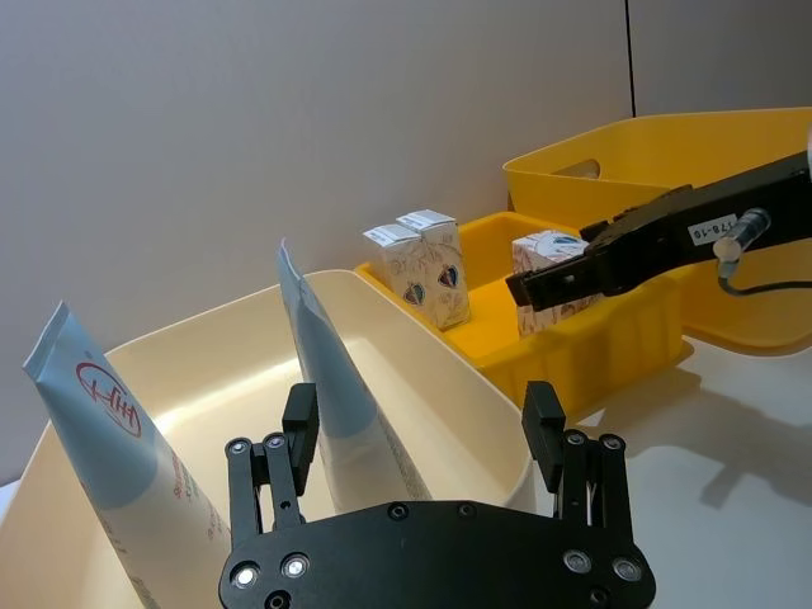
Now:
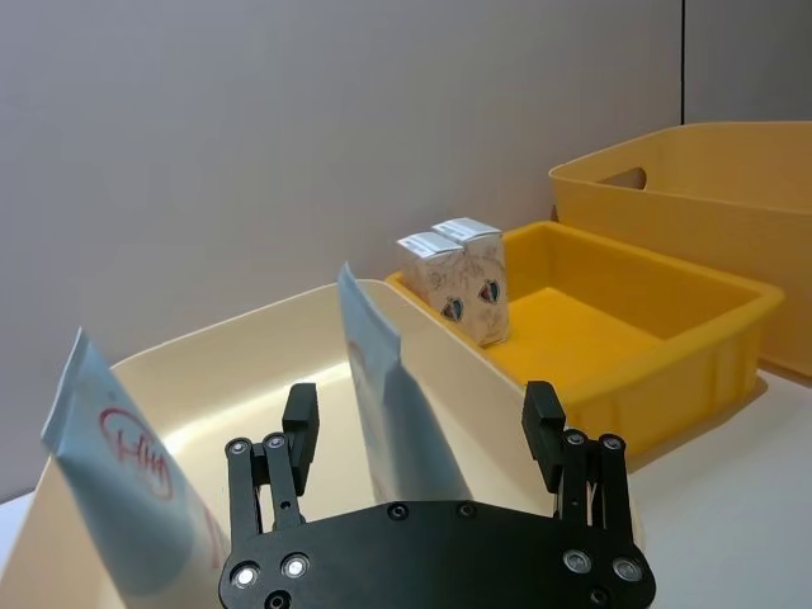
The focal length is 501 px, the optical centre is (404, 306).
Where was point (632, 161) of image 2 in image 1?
[585, 153]
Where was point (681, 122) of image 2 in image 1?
[633, 114]
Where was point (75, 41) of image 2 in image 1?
[57, 58]
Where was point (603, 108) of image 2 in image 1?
[554, 105]
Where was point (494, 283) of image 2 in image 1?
[452, 268]
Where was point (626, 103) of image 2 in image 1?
[576, 99]
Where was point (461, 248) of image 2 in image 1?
[418, 236]
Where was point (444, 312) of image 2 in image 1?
[406, 296]
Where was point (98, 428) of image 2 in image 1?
[74, 374]
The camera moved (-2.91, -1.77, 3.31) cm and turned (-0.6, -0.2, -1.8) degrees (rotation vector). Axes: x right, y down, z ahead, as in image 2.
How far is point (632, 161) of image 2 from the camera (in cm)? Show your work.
Same point in image 1: (585, 153)
Lens distortion: small
Corrected for the turn = (585, 153) rotated by (0.6, 0.2, 1.8) degrees = (592, 153)
Disparity in x = 592 − 632 = -40 px
Pixels from centre = 592 − 404 = 188 px
Depth = (focal length × move right − pixels from centre × move ahead) / disparity = (501 × (-2.91) − 188 × 3.31) / (-40) = (-1457.91 − 622.28) / (-40) = -2080.19 / (-40) = 52.0 cm
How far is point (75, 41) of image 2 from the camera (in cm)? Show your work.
Same point in image 1: (57, 58)
Lens distortion: small
Corrected for the turn = (57, 58) rotated by (0.6, 0.2, 1.8) degrees = (66, 41)
Disparity in x = 66 − 75 = -9 px, too small to triangulate
Estimated depth ≈ 32.3 cm
